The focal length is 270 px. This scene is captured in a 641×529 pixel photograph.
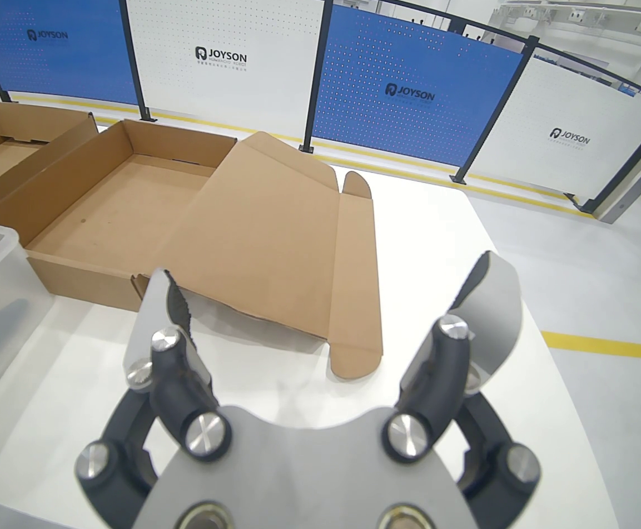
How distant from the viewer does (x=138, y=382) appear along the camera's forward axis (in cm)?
7.5

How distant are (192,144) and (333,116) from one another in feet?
6.88

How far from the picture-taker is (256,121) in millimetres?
2305

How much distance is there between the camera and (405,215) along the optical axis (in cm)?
50.4

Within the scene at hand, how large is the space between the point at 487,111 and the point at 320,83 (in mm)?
1387

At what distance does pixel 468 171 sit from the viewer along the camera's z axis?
2.53 metres

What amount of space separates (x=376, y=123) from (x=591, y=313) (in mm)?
2064

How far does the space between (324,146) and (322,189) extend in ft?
7.17

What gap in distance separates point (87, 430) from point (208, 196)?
0.27 m

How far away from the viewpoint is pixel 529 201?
2.52 meters

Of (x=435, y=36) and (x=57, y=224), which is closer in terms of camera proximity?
(x=57, y=224)

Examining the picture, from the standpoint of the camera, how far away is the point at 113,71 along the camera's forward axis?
200.2 cm

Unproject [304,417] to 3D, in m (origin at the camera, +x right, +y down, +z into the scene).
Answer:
(-0.014, 0.145, 0.253)

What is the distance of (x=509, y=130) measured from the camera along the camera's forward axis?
2.21m

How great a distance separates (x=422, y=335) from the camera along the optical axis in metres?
0.34

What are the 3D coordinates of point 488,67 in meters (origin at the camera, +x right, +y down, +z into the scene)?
(1.259, -1.467, 1.875)

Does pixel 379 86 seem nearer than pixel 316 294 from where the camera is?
No

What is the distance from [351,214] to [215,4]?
7.482 feet

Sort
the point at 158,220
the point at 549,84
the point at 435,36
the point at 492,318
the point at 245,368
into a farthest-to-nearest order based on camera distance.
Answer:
the point at 549,84
the point at 435,36
the point at 158,220
the point at 245,368
the point at 492,318

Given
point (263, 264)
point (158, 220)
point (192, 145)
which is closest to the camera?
point (263, 264)

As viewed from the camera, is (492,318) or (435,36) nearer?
(492,318)

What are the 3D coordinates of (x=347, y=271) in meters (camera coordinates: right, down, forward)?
(0.039, 0.009, 0.380)

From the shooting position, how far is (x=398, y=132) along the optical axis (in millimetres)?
2309
